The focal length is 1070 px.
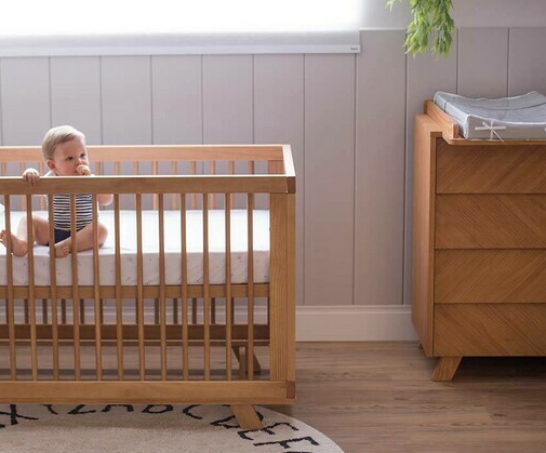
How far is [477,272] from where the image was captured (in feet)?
10.3

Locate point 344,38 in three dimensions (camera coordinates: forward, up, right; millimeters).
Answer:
(3489, 612, 232)

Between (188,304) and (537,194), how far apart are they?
1.27 metres

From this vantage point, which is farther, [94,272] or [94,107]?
[94,107]

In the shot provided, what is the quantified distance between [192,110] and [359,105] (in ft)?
1.80

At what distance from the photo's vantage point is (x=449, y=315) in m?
3.19

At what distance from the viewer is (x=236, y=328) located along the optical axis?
10.5 feet

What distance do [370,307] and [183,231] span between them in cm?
115

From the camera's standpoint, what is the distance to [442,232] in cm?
313

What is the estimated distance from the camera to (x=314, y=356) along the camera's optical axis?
11.6ft

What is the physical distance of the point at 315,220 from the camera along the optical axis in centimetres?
362

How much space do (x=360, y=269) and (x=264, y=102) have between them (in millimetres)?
659

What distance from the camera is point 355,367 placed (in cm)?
341

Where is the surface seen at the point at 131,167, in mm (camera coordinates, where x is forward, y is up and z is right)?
(3545, 197, -469)

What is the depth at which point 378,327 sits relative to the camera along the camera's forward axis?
3689mm

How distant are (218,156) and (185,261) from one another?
623mm

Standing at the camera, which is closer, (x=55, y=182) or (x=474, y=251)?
(x=55, y=182)

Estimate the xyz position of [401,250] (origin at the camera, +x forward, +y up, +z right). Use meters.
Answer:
(3.65, -0.08, 0.43)

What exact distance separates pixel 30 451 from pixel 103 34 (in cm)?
142

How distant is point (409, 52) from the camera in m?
3.41

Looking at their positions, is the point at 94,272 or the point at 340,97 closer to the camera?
the point at 94,272
